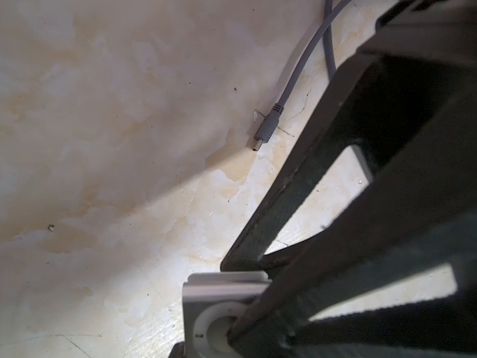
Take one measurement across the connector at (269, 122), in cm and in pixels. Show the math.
Physical size ≈ 3.3 cm
Endpoints: (254, 149), (280, 105)
Apparent size = √((280 - 254)² + (149 - 105)²) = 51 px
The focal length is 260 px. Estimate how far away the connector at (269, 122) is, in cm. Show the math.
Depth = focal length · physical size / apparent size = 260 · 3.3 / 51 = 16.8 cm
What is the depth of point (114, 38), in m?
0.153
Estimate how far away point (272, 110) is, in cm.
17.6
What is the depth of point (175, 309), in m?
0.170
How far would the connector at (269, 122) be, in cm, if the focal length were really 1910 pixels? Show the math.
Depth = focal length · physical size / apparent size = 1910 · 3.3 / 51 = 123.6 cm
